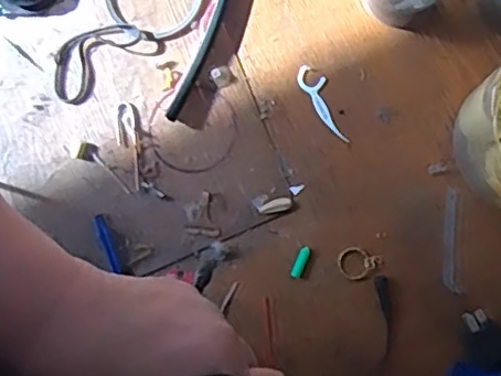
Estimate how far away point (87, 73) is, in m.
0.543
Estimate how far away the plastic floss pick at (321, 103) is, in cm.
54.3
